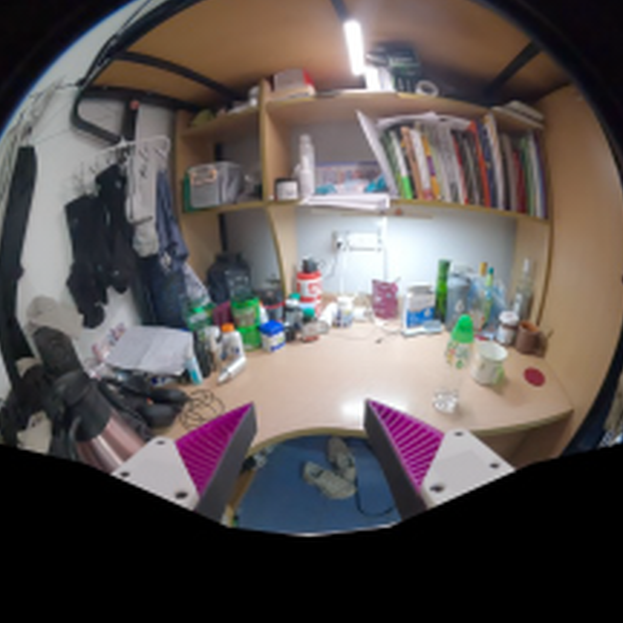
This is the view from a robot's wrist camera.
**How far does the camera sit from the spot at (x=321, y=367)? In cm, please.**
71.8 cm

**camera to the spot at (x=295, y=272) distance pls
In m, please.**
1.023 m

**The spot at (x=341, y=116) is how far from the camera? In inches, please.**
28.1 in

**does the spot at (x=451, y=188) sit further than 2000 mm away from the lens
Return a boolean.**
false

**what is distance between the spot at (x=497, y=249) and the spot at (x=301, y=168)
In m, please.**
0.935 m

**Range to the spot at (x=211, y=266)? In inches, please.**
36.6 in

